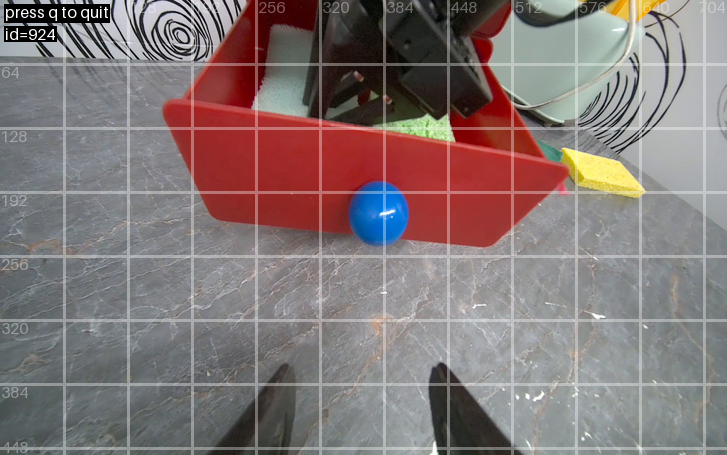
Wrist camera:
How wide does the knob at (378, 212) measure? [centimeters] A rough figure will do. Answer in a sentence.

A grasp on the knob at (378, 212) requires a jaw opening of about 3 centimeters.

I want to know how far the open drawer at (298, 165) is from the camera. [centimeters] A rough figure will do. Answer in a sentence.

From the lens, the open drawer at (298, 165) is about 12 centimeters away.

